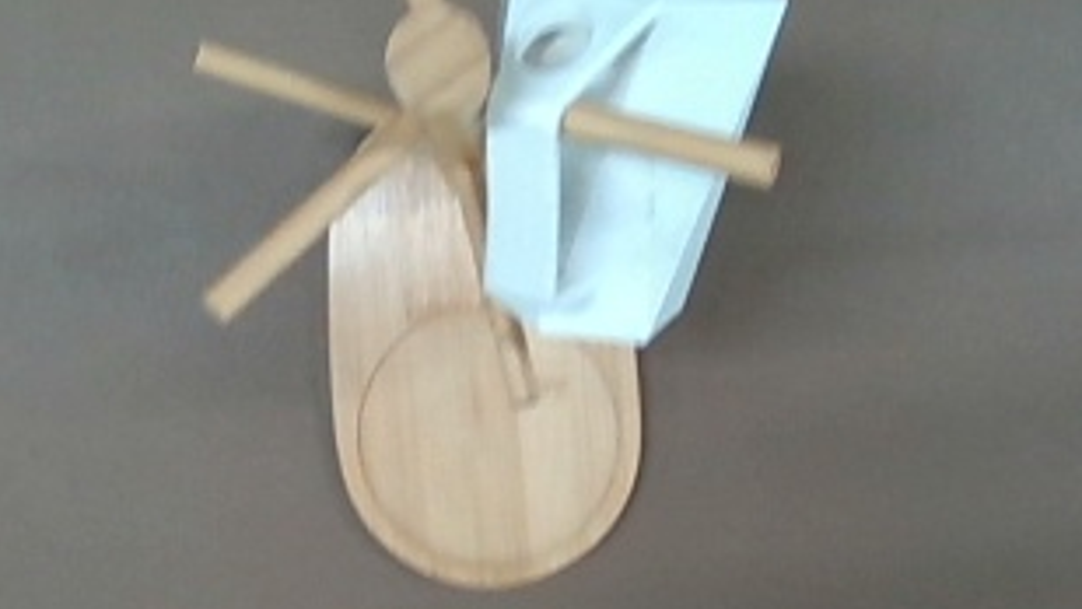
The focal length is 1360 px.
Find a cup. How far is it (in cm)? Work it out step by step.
Position in the image: (607, 222)
Opposite edges: (487, 127), (742, 148)
Span in pixels = sqrt((742 - 487)^2 + (148 - 127)^2) = 256 px
Real span: about 6.4 cm
Depth = focal length * real span / span in pixels = 1360 * 6.4 / 256 = 34.0 cm
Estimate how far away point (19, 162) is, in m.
0.608
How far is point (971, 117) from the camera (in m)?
0.607
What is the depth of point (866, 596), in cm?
63.6
